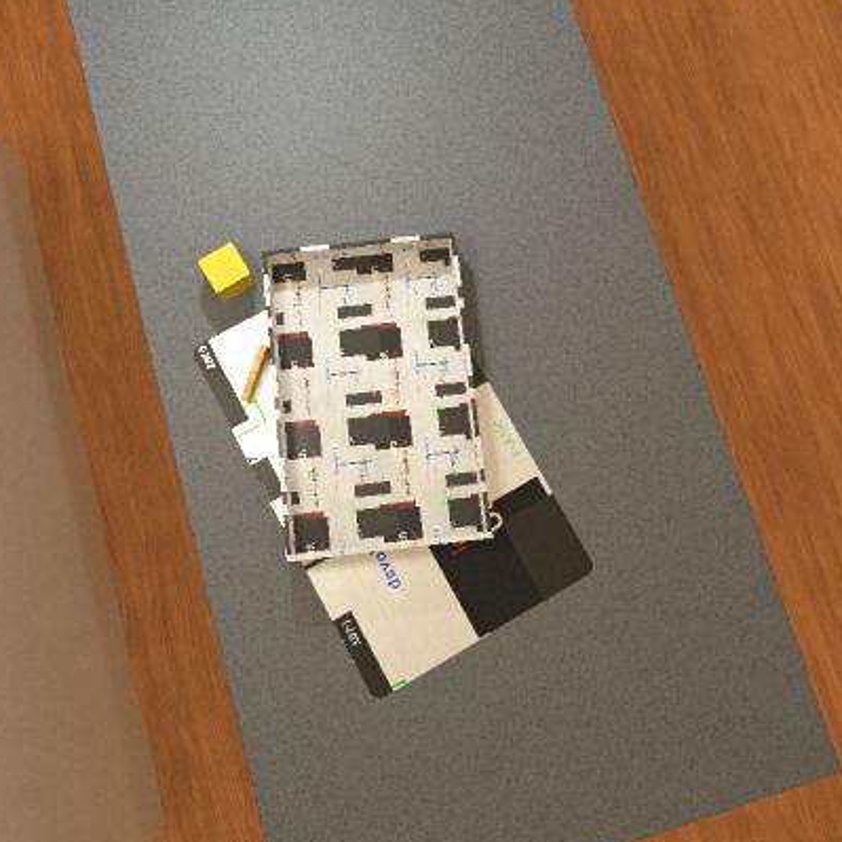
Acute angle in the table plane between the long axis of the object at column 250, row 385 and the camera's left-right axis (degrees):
73
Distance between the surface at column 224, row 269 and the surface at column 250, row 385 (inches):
4.7
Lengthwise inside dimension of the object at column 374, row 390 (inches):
11.8
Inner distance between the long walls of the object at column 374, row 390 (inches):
7.4
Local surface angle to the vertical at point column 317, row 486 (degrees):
90
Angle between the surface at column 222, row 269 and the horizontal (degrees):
0
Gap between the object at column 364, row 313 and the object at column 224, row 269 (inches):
0.5
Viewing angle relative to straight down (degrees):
6
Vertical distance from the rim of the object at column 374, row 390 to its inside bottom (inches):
1.4
